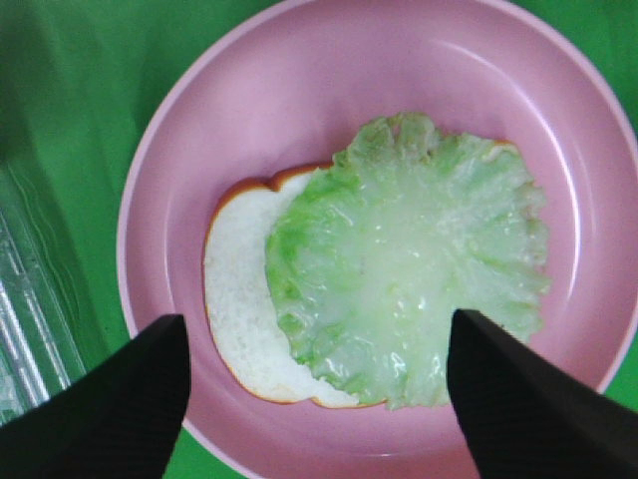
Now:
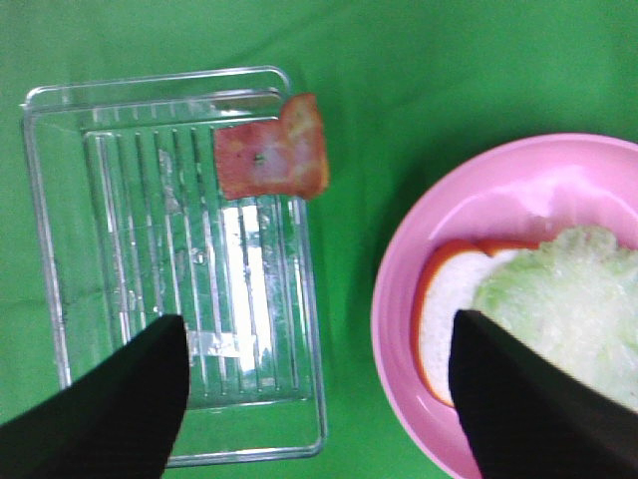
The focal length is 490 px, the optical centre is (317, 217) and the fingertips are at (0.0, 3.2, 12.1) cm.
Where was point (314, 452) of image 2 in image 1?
out of view
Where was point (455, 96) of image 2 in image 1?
out of view
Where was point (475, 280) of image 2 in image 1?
[264, 228]
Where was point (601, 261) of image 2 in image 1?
[421, 160]
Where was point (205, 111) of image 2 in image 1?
out of view
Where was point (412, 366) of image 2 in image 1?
[220, 363]
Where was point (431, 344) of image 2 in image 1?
[227, 329]
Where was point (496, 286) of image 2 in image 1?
[291, 229]
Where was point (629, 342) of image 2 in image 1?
[484, 257]
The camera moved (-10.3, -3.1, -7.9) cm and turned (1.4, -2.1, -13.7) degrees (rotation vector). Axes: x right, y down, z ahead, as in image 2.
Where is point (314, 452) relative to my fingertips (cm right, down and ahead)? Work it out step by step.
Same point in image 1: out of view, so can't triangulate
Estimated depth ≈ 28.6 cm
Right of the camera ≈ -0.2 cm
Down from the camera ≈ 13.5 cm
Offset = (right, down, depth) - fingertips = (-0.2, 13.5, 28.6) - (0.0, 3.2, 12.1) = (-0.2, 10.3, 16.5) cm
Between the fingers? no
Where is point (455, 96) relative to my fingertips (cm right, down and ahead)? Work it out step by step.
Same point in image 1: out of view, so can't triangulate
Estimated depth ≈ 29.1 cm
Right of the camera = (x - centre x) * depth / focal length = (455 - 317) * 29.1 / 490 = 8.2 cm
Down from the camera = (y - centre y) * depth / focal length = (96 - 217) * 29.1 / 490 = -7.2 cm
Offset = (right, down, depth) - fingertips = (8.2, -7.2, 29.1) - (0.0, 3.2, 12.1) = (8.2, -10.4, 17.0) cm
Between the fingers? no
